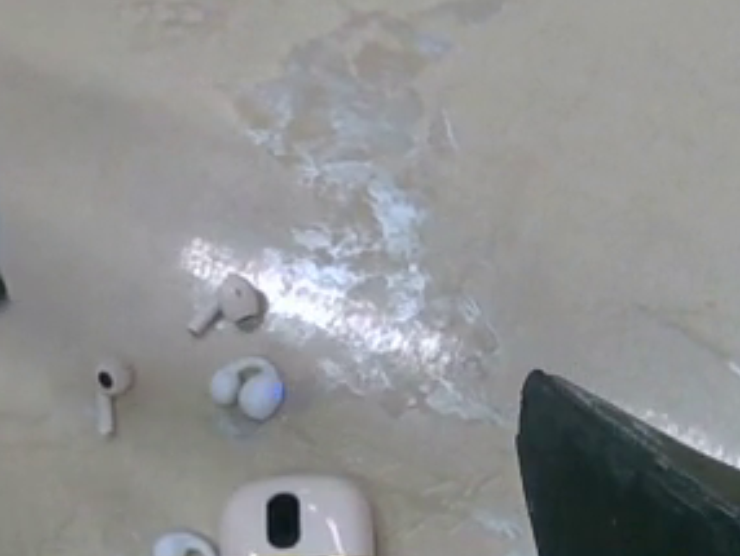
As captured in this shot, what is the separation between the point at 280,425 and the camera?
37.8 cm

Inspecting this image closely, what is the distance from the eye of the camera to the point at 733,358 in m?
0.34

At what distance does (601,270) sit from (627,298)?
1.3cm

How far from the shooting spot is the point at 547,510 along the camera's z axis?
0.457ft

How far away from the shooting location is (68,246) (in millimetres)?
427

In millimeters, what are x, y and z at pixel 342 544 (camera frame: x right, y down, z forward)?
(-10, 88, 337)

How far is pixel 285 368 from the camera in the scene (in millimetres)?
384

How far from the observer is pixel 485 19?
1.335 feet

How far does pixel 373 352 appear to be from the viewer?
14.86 inches

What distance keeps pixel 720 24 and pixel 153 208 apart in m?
0.23

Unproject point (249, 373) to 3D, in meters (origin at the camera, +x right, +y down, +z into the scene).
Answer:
(-0.046, 0.036, 0.384)

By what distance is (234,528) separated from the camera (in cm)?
34.8

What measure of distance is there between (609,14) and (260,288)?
0.17 m

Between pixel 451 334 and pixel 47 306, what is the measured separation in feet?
0.57

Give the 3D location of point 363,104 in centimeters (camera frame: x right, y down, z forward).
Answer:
(-0.4, -6.9, 41.0)

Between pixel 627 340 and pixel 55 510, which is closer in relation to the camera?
pixel 627 340

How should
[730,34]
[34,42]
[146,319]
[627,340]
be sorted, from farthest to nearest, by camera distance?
[34,42]
[146,319]
[730,34]
[627,340]

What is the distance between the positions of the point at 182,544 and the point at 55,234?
15.0 centimetres

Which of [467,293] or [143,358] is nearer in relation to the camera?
[467,293]

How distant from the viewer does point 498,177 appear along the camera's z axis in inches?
15.17

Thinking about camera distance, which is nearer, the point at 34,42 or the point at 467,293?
the point at 467,293

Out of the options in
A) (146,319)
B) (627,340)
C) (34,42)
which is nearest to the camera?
(627,340)

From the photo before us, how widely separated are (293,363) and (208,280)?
0.05 m
